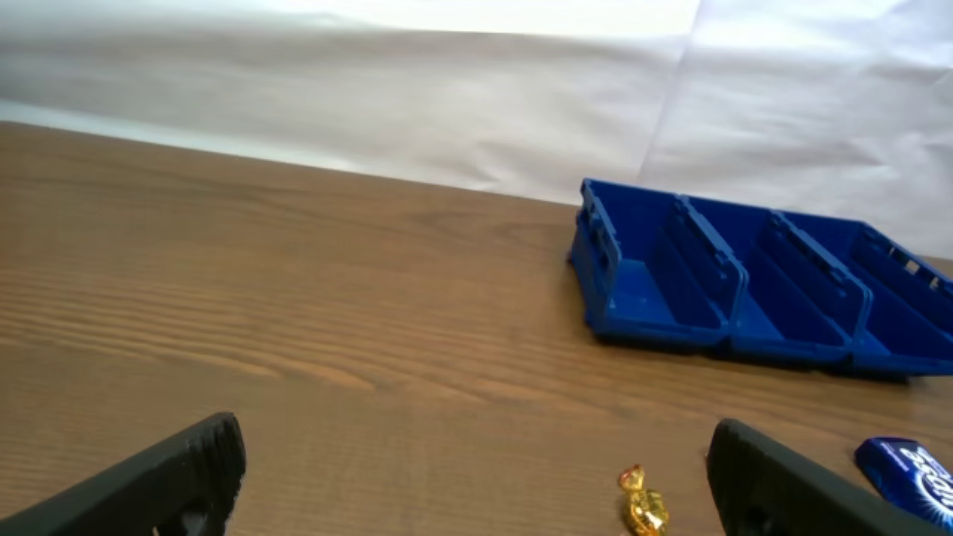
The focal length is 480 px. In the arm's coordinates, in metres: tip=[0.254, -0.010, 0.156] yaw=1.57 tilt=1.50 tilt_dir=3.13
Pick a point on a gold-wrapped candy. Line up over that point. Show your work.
Gold-wrapped candy: at (644, 511)
Where the gripper would land: below the image
Offset right in the image: about 0.116 m
Offset up in the image: about 0.097 m
Image right, in the arm's axes = (cos(yaw), sin(yaw)) = (cos(1.57), sin(1.57)) = (0.001, 1.000)
Image up, in the arm's axes = (-sin(yaw), cos(yaw)) = (-1.000, 0.001)
Move = offset right * image right + offset up * image up = 0.116 * (0.001, 1.000) + 0.097 * (-1.000, 0.001) = (-0.097, 0.116) m
Goal = tip + move = (0.254, -0.010) + (-0.097, 0.116) = (0.157, 0.106) m
Length of the move = sqrt((-0.097)^2 + 0.116^2) = 0.151 m
Lined up already (within 0.02 m)? 0.151 >= 0.02, so no
